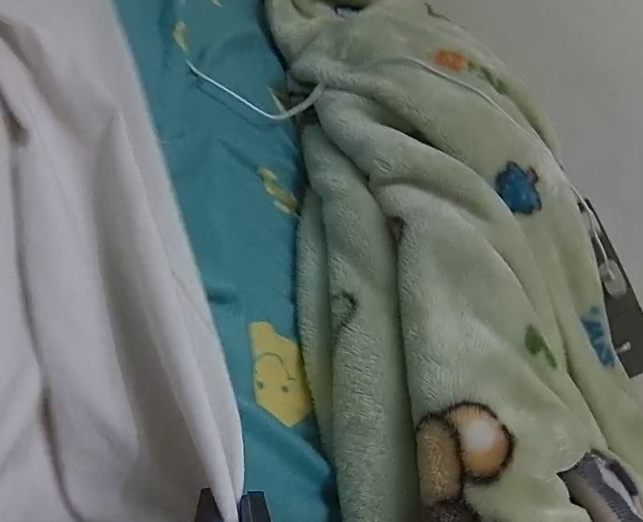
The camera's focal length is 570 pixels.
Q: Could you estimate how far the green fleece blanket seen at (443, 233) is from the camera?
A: 397 millimetres or so.
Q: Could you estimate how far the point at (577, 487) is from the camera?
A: 339 millimetres or so.
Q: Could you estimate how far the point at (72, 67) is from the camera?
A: 242 millimetres or so.
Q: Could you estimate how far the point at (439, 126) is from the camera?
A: 493 millimetres or so.
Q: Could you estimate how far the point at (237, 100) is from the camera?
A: 541 millimetres or so.
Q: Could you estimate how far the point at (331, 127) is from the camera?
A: 528 millimetres or so.
